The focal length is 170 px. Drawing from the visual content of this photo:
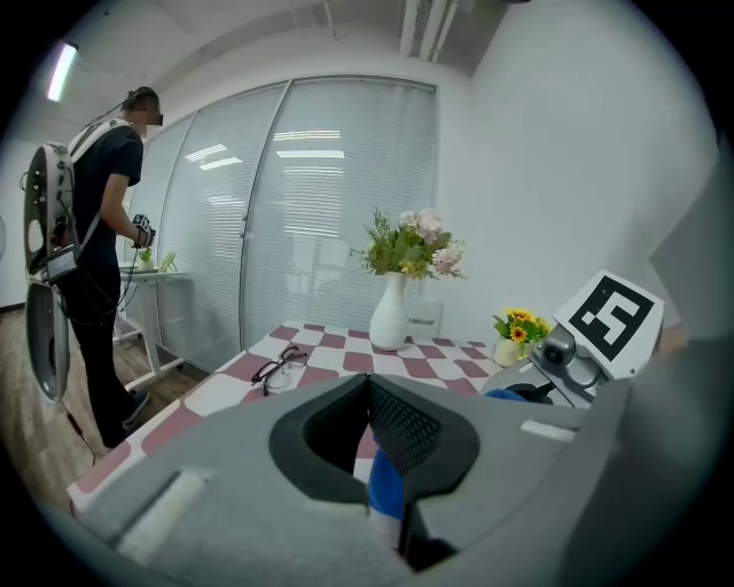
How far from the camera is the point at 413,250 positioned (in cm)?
34.7

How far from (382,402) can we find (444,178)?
3.586ft

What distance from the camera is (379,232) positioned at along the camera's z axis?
1.330 ft

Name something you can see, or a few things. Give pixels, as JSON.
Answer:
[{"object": "person", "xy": [96, 228]}]

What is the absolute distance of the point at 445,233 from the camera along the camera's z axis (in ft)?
0.991

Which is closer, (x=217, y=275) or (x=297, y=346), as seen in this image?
(x=297, y=346)

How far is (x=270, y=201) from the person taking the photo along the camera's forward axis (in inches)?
34.06

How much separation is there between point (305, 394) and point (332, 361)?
286 millimetres

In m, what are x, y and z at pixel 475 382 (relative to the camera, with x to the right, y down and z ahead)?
(0.234, 0.196, 0.310)

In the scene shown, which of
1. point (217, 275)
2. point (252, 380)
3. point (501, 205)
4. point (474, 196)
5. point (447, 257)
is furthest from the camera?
point (217, 275)

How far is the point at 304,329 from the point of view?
1.597ft

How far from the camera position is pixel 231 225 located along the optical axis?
88.2 centimetres

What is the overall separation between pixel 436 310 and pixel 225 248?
1320mm

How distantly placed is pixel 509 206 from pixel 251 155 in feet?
4.774

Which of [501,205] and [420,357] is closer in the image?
[420,357]

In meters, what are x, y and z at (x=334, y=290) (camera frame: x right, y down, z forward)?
(-0.174, -0.003, 0.928)

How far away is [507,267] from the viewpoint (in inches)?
22.69

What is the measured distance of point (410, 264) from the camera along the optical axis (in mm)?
371
